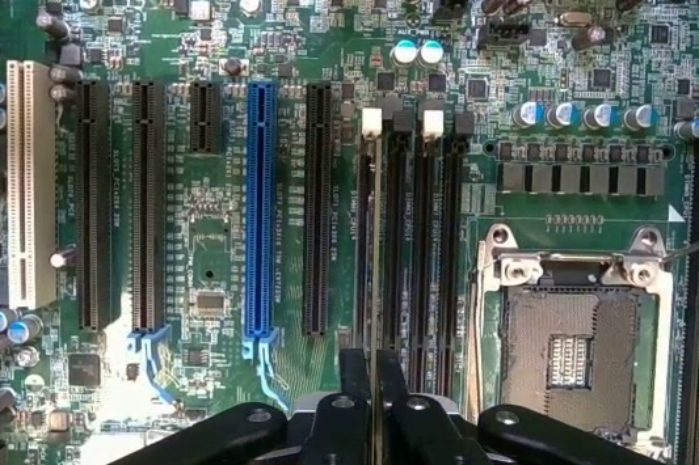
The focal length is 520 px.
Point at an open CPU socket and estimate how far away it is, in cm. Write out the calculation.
Location: (567, 339)
Endpoints: (468, 339), (669, 343)
Apparent span = √((669 - 468)² + (343 - 339)²) = 201 px
Real span ≈ 7.6 cm
Distance from the camera = focal length · real span / apparent span = 520 · 7.6 / 201 = 19.7 cm
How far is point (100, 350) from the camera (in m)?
0.194
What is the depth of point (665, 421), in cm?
19.4
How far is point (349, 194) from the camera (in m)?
0.191
